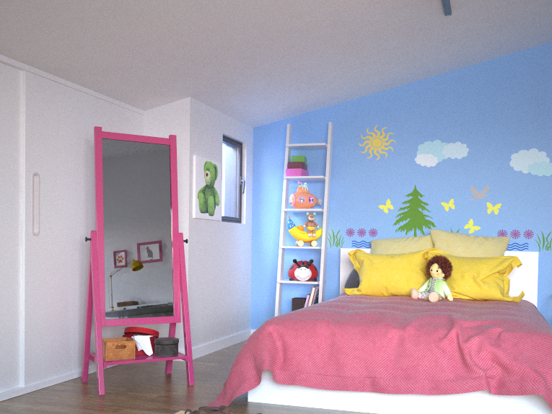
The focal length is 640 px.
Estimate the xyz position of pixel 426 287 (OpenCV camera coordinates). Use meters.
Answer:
(1.05, 0.56, 4.37)

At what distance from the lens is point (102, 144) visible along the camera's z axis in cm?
375

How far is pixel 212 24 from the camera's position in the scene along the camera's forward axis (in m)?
3.49

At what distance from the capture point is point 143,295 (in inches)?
147

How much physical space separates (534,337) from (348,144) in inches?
110

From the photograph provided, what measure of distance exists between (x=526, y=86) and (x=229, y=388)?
335 centimetres

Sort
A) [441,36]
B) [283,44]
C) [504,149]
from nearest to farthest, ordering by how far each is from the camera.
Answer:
1. [283,44]
2. [441,36]
3. [504,149]

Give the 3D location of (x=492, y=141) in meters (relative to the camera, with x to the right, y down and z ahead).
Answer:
(1.70, -0.52, 5.02)

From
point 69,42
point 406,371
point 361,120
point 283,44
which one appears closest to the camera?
point 406,371

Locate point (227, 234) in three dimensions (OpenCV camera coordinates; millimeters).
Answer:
(-386, 219, 5129)

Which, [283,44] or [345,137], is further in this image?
[345,137]

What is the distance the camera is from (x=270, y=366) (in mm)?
3085

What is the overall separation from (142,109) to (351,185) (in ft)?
5.92

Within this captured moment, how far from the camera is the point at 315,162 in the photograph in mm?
5481

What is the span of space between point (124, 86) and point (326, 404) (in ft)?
7.63

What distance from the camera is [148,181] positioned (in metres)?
3.86

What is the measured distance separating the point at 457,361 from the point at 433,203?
2.37 m

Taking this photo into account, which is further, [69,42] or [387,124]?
[387,124]

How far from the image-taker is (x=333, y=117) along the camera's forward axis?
17.9ft

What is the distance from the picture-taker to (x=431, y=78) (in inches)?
205

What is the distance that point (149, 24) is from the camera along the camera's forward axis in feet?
11.0

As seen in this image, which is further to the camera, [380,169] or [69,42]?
[380,169]

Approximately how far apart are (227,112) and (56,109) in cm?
160
